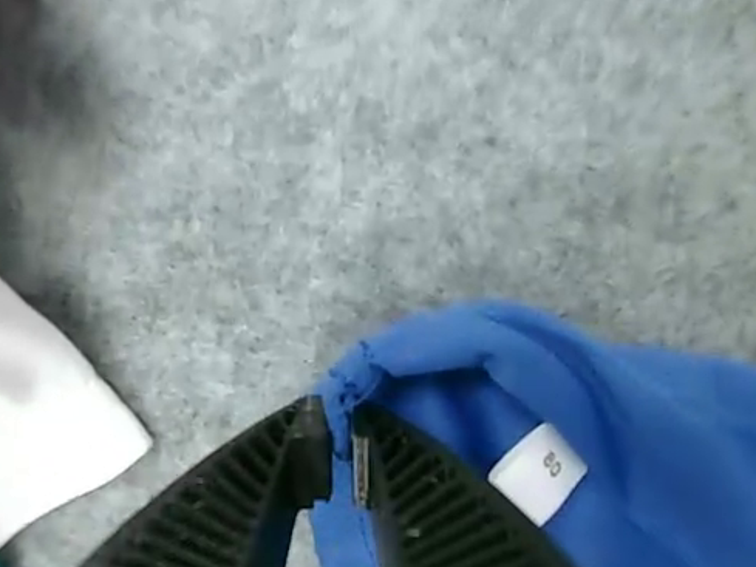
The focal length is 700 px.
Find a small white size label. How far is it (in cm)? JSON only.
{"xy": [541, 471], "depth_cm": 12.8}
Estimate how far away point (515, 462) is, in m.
0.13
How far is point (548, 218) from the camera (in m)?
0.13
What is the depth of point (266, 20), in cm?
12.7
